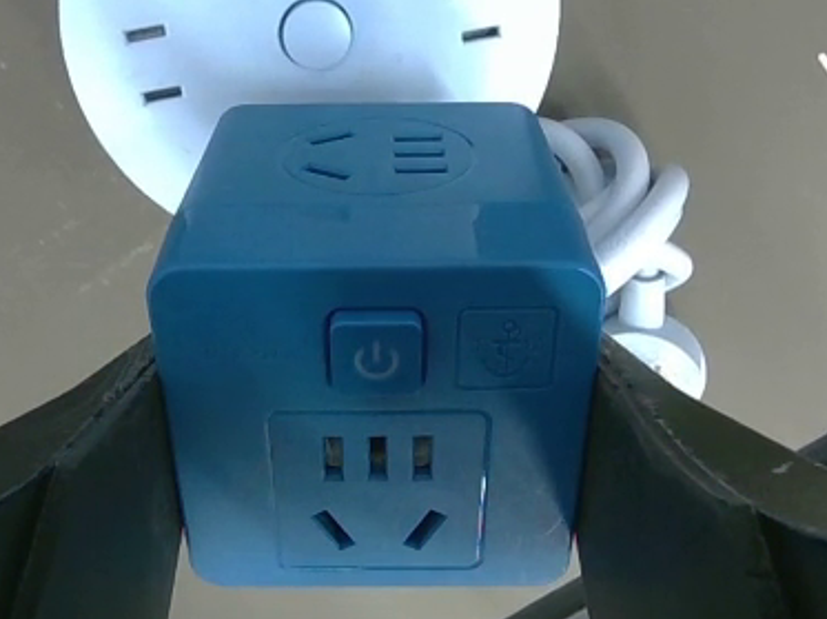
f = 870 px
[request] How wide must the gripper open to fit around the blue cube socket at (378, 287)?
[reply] around 58 millimetres
